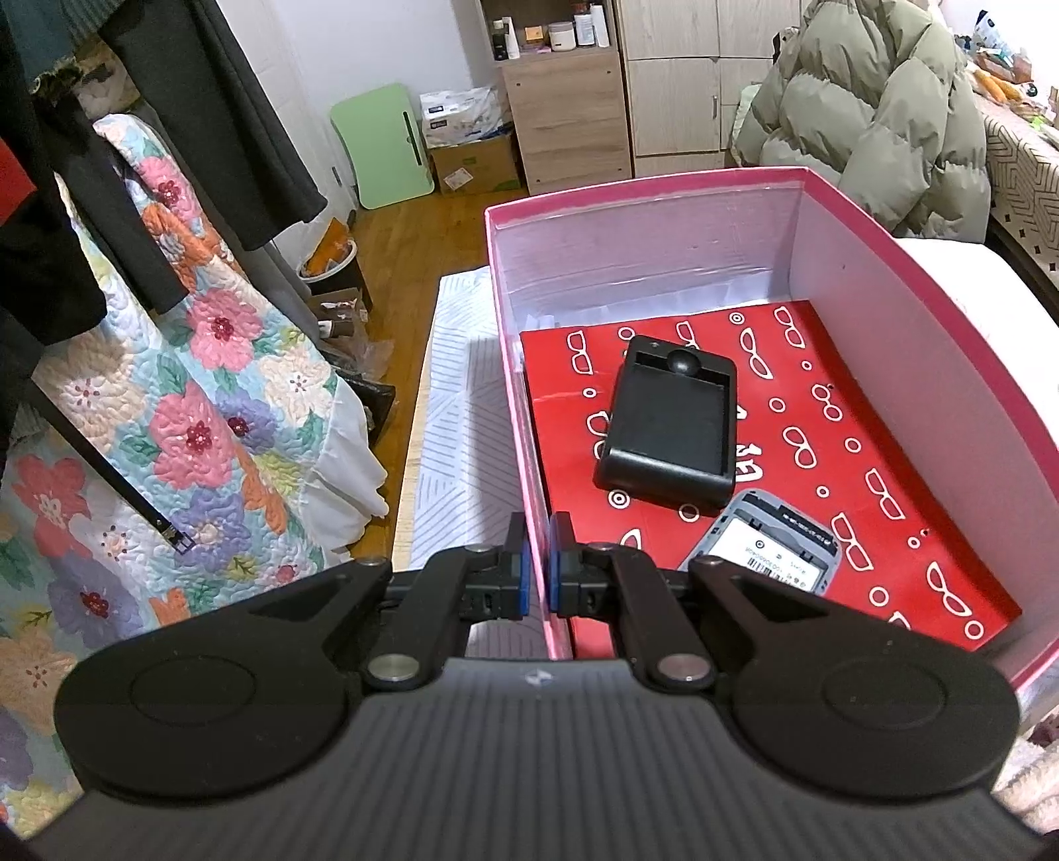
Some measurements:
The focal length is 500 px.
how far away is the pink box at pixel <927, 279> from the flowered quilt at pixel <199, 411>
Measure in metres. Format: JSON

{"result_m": 0.783}

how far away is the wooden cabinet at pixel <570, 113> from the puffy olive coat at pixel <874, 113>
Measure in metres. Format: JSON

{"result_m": 1.281}

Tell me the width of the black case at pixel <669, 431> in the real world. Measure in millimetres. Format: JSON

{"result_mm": 61}

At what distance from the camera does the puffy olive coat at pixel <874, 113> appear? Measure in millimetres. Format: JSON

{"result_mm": 654}

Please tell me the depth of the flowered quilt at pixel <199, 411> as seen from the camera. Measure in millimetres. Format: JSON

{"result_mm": 586}

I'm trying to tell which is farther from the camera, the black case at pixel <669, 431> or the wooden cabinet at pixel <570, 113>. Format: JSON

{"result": "wooden cabinet"}

